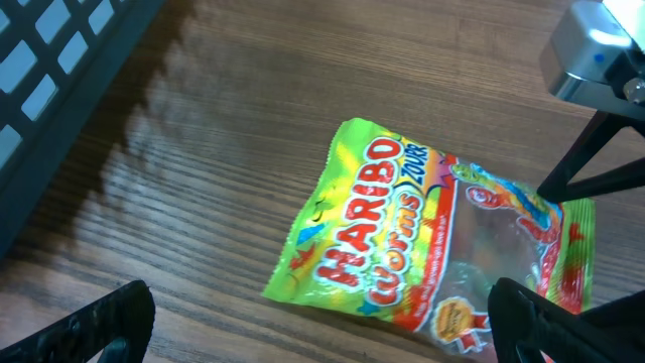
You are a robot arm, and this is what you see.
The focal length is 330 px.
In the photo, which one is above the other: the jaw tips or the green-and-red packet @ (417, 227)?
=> the green-and-red packet @ (417, 227)
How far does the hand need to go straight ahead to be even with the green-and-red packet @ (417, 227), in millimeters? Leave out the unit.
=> 74
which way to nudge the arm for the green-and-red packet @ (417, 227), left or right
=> right
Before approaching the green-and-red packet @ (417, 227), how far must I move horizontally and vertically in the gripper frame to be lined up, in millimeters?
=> 50 to the right, then 25 down
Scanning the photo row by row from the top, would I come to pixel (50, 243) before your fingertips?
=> yes
